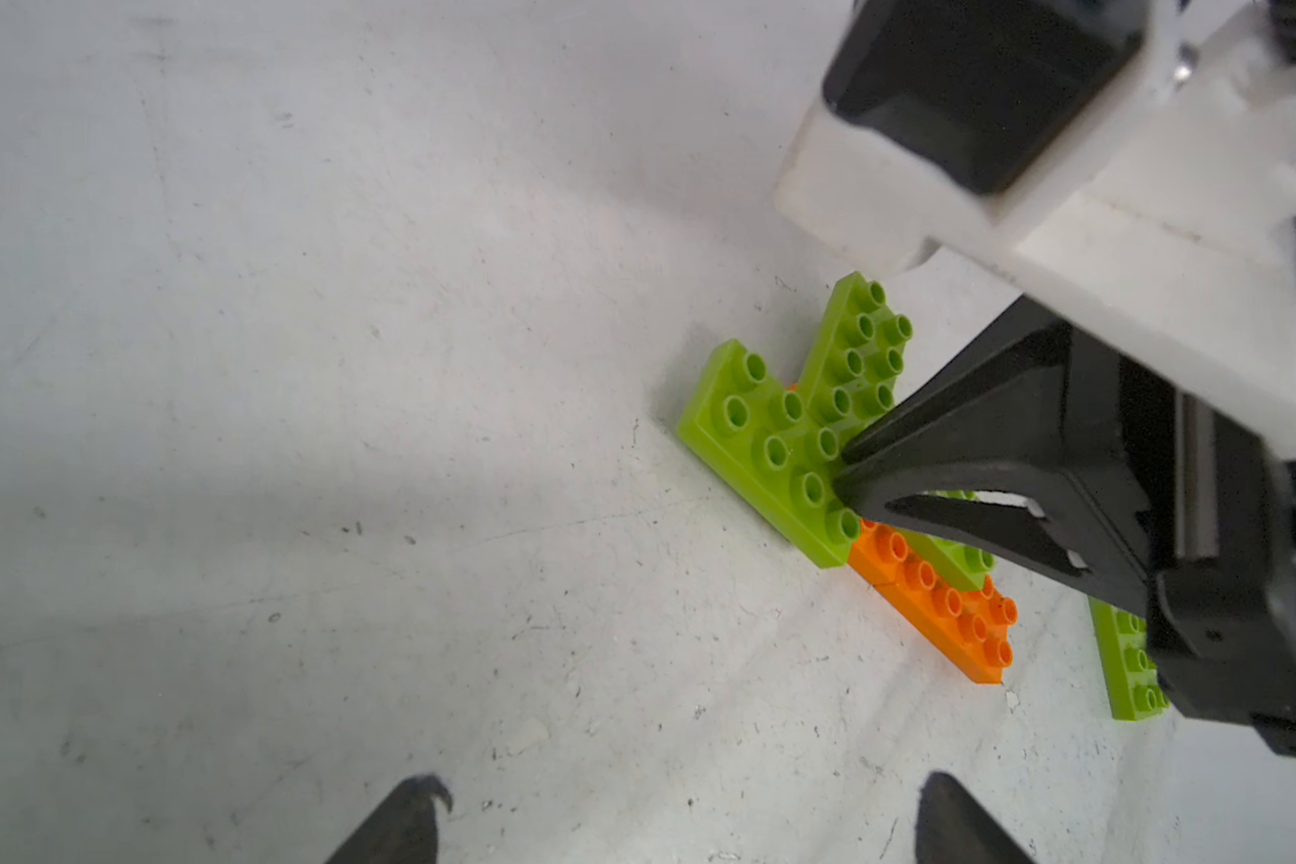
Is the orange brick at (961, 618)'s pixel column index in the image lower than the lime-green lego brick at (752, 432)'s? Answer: no
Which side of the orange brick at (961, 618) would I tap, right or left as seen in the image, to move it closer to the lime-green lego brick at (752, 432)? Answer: right
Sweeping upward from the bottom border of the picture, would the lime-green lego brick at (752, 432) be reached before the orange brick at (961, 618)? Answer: no
